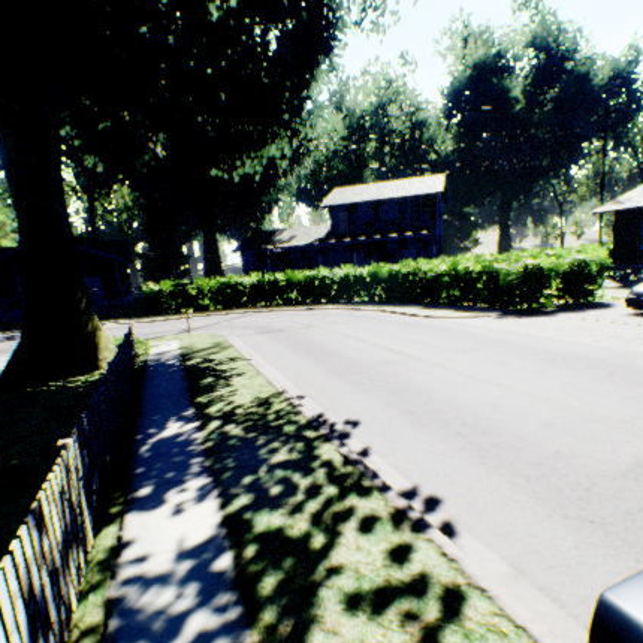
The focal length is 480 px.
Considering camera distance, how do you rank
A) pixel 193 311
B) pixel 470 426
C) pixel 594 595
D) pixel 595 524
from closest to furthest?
pixel 594 595 → pixel 595 524 → pixel 470 426 → pixel 193 311

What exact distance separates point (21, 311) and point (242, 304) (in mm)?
19143

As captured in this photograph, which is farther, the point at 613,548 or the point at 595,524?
the point at 595,524

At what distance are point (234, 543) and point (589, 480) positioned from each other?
4429mm

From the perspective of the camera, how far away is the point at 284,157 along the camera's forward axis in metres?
68.3

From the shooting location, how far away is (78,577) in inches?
172

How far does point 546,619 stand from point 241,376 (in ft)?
32.8

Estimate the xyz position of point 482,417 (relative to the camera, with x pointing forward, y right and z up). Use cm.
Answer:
(841, 284, -174)

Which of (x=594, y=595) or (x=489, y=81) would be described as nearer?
(x=594, y=595)

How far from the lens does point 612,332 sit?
14.7m

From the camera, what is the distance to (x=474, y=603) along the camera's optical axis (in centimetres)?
376

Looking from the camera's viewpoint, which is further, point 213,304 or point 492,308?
point 213,304

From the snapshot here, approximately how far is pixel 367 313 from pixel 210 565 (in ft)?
71.2

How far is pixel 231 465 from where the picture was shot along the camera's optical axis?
6912 mm

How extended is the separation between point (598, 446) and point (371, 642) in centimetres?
505

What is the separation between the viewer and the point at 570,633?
11.6 feet

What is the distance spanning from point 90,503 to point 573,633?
5077mm

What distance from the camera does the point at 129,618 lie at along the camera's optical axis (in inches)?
152

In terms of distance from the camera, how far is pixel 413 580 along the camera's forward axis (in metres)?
4.08

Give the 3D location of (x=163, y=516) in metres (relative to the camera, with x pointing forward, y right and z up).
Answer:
(5.57, -1.92, -2.38)

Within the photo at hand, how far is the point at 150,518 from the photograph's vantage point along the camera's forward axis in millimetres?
5556

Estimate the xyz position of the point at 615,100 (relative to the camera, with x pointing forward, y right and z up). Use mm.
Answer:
(79211, 45606, 33811)

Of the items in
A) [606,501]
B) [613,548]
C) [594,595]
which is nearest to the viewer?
[594,595]
